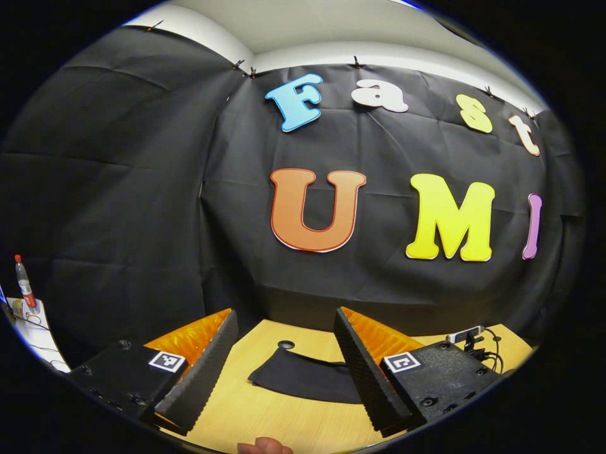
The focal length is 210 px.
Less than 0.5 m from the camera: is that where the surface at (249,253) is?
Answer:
nope
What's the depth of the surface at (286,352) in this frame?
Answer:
approximately 45.7 cm
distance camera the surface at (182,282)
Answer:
approximately 57.6 cm
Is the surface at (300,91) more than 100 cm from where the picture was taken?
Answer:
nope
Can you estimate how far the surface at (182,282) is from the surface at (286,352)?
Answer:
approximately 42.6 cm
